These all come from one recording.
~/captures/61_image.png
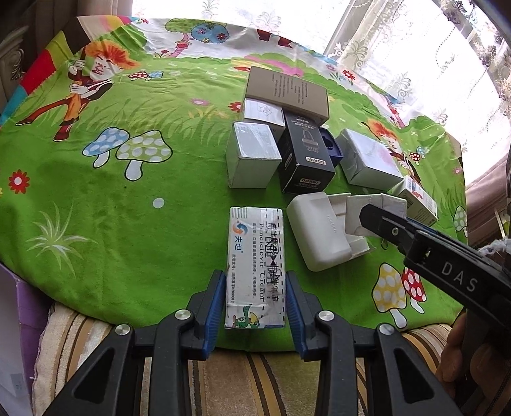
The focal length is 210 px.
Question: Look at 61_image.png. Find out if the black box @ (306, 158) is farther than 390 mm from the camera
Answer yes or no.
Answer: no

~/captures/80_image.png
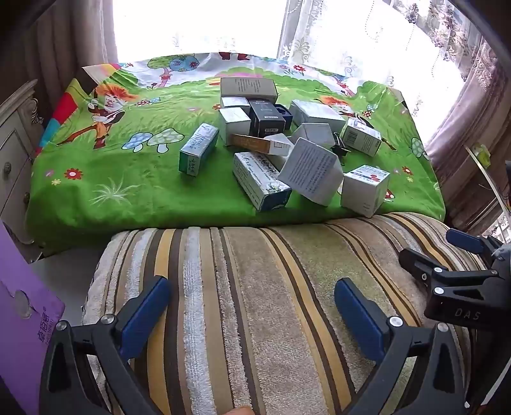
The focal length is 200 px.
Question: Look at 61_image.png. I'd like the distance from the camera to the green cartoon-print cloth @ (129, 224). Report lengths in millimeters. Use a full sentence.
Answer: The image puts the green cartoon-print cloth @ (129, 224) at a depth of 135 mm.

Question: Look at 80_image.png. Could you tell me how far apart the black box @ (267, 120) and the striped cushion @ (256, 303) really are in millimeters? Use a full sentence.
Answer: The black box @ (267, 120) and the striped cushion @ (256, 303) are 233 mm apart.

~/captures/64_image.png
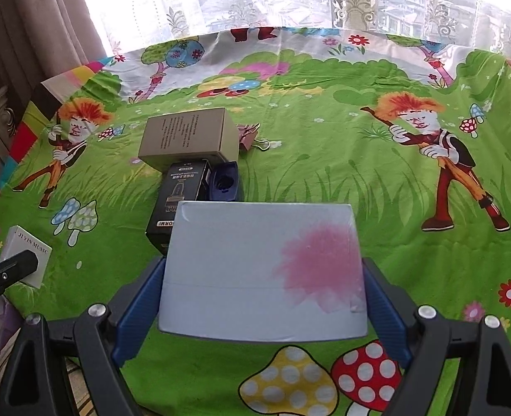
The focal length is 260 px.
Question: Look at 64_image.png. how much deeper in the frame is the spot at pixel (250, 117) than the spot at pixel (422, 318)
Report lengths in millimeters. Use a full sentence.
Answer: The additional distance from the camera to the spot at pixel (250, 117), beyond the spot at pixel (422, 318), is 273 mm.

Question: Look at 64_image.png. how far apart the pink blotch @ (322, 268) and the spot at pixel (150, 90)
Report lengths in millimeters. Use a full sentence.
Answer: The spot at pixel (150, 90) lies at a distance from the pink blotch @ (322, 268) of about 528 mm.

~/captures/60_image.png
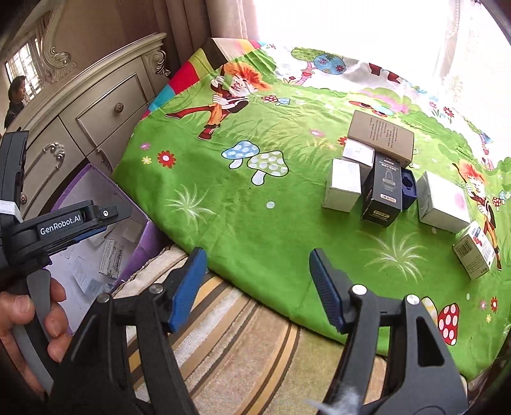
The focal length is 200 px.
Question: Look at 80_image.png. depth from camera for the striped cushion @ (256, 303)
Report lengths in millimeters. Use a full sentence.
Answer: The striped cushion @ (256, 303) has a depth from the camera of 96 mm.

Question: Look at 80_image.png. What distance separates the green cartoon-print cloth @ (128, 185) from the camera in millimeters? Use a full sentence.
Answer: The z-distance from the camera to the green cartoon-print cloth @ (128, 185) is 203 mm.

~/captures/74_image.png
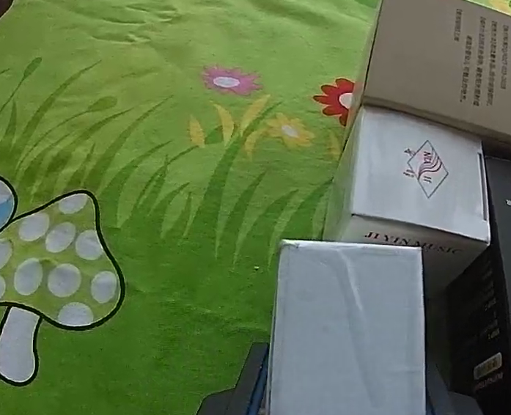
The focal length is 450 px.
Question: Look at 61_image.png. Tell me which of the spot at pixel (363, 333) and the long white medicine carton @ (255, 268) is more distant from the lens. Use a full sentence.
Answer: Between the spot at pixel (363, 333) and the long white medicine carton @ (255, 268), the greater distance from the camera belongs to the long white medicine carton @ (255, 268).

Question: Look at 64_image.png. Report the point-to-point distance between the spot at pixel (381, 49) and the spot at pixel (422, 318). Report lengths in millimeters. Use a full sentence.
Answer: Going straight from the spot at pixel (381, 49) to the spot at pixel (422, 318) covers 520 mm.

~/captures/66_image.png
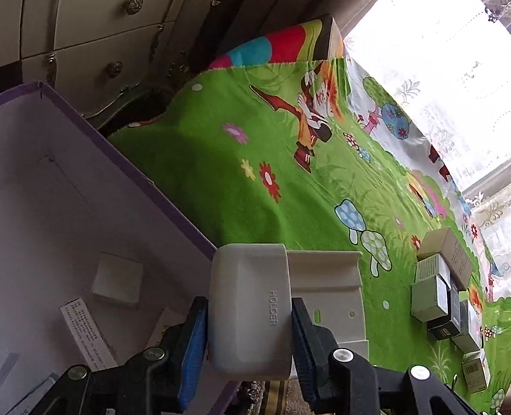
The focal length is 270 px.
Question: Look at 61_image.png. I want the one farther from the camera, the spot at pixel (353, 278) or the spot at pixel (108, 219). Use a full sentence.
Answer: Comparing the spot at pixel (108, 219) and the spot at pixel (353, 278), the more distant object is the spot at pixel (353, 278).

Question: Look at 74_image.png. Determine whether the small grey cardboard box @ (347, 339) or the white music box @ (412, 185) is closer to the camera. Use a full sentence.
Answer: The small grey cardboard box @ (347, 339) and the white music box @ (412, 185) differ in depth, and the closer of them is the small grey cardboard box.

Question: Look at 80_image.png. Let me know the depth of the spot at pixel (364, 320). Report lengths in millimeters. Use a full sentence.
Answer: The spot at pixel (364, 320) lies at roughly 69 mm from the camera.

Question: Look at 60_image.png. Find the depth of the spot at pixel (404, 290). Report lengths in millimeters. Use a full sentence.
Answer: The depth of the spot at pixel (404, 290) is 152 mm.

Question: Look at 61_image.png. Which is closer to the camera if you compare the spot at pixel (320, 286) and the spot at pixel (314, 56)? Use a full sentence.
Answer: Measured from the camera, the closer of the spot at pixel (320, 286) and the spot at pixel (314, 56) is the spot at pixel (320, 286).

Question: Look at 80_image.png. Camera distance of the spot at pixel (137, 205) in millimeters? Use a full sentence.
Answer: The camera is separated from the spot at pixel (137, 205) by 187 mm.

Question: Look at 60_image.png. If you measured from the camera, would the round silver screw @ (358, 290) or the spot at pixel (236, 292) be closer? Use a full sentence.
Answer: For the round silver screw @ (358, 290) versus the spot at pixel (236, 292), closer to the camera is the round silver screw @ (358, 290).

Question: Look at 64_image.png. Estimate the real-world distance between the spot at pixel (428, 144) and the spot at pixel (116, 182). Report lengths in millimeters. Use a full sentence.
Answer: The Euclidean distance from the spot at pixel (428, 144) to the spot at pixel (116, 182) measures 400 mm.

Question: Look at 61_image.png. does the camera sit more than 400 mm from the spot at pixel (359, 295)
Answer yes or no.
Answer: no

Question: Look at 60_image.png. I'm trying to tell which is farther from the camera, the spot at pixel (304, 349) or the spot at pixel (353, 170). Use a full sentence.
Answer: Of the spot at pixel (304, 349) and the spot at pixel (353, 170), the more remote from the camera is the spot at pixel (353, 170).

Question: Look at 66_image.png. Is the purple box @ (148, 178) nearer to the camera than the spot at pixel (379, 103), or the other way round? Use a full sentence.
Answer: From the camera's viewpoint, the closer of the spot at pixel (379, 103) and the purple box @ (148, 178) is the purple box @ (148, 178).

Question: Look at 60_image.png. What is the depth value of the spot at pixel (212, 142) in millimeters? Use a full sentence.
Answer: The spot at pixel (212, 142) appears at a camera distance of 305 mm.

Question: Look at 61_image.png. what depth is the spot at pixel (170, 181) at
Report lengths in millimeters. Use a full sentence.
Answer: The scene depth at the spot at pixel (170, 181) is 164 mm.

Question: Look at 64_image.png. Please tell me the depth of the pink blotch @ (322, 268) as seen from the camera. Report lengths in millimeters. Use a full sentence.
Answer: Relative to the camera, the pink blotch @ (322, 268) sits at a depth of 103 mm.

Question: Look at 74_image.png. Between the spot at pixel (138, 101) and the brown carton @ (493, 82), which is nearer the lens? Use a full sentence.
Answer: Depth-wise, of the brown carton @ (493, 82) and the spot at pixel (138, 101), the nearer is the brown carton @ (493, 82).

